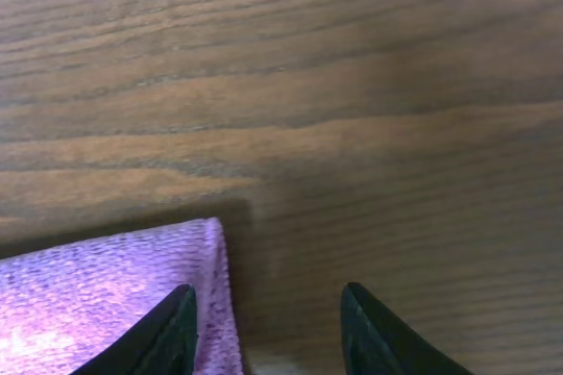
> how far ahead of the gripper tips is the cloth at (34, 308) along its axis
approx. 0.02 meters
> Side of the cloth at (34, 308) with respect to the end effector: left or right?
left
